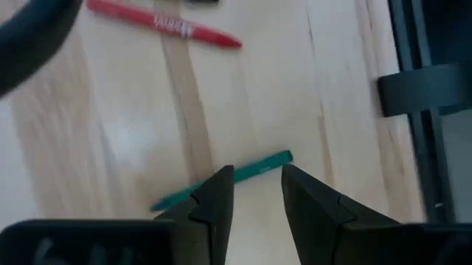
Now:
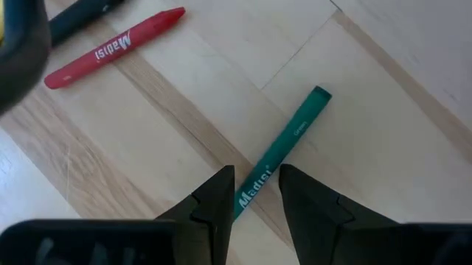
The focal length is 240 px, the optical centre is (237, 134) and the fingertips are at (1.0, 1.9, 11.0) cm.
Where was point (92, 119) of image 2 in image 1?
[105, 56]
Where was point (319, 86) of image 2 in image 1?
[290, 151]
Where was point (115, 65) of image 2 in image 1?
[160, 36]
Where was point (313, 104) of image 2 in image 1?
[280, 160]
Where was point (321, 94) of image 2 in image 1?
[288, 156]
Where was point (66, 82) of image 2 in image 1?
[106, 11]
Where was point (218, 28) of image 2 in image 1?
[254, 72]
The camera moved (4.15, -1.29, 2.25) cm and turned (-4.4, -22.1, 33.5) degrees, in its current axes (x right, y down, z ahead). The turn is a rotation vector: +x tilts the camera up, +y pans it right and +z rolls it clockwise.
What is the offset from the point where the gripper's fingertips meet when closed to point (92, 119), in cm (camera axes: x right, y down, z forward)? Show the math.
Match in image 1: (105, 56)
Lens distortion: small
With the camera's turn undone = (105, 56) rotated by (4.4, 22.1, -33.5) degrees = (181, 100)
Parallax in x = 181 - 92 = 89 px
Pixels from centre = 181 - 237 = -56 px
Depth = (focal length * move right - pixels from centre * move ahead) / parallax = (240 * 4.15 - (-56) * 2.25) / 89 = (996 - (-126)) / 89 = 1122 / 89 = 12.6 cm
Right of the camera = (x - centre x) * depth / focal length = (92 - 237) * 12.6 / 240 = -7.6 cm
Down from the camera = (y - centre y) * depth / focal length = (119 - 134) * 12.6 / 240 = -0.8 cm
From the fingertips = (right, down, depth) - fingertips = (-7.6, -0.8, 12.6) - (1.0, 1.9, 11.0) = (-8.6, -2.7, 1.6) cm
Would closing now pinch that exact spot? no
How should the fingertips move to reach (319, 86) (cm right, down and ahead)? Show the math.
Match in image 1: (290, 151)
Lens distortion: small
With the camera's turn undone = (290, 151) rotated by (4.4, 22.1, -33.5) degrees = (392, 67)
Parallax in x = 392 - 319 = 73 px
Pixels from centre = 392 - 237 = 155 px
Depth = (focal length * move right - pixels from centre * move ahead) / parallax = (240 * 4.15 - 155 * 2.25) / 73 = (996 - 348.75) / 73 = 647.25 / 73 = 8.9 cm
Right of the camera = (x - centre x) * depth / focal length = (319 - 237) * 8.9 / 240 = 3.0 cm
Down from the camera = (y - centre y) * depth / focal length = (86 - 134) * 8.9 / 240 = -1.8 cm
From the fingertips = (right, down, depth) - fingertips = (3.0, -1.8, 8.9) - (1.0, 1.9, 11.0) = (2.0, -3.7, -2.1) cm
Would closing now pinch that exact spot? no
